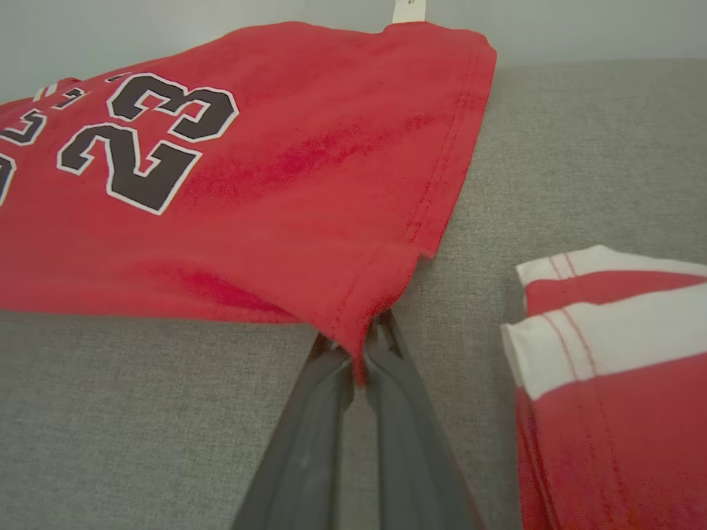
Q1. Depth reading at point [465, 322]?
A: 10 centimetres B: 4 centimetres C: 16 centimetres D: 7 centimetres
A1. C

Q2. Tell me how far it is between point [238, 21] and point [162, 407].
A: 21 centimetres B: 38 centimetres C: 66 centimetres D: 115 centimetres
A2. B

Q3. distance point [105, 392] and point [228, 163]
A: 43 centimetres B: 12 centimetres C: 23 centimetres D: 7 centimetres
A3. B

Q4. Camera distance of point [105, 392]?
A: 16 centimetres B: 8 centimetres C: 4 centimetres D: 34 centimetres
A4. A

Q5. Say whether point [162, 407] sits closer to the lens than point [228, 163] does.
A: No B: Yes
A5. B

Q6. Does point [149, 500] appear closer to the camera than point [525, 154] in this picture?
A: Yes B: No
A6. A

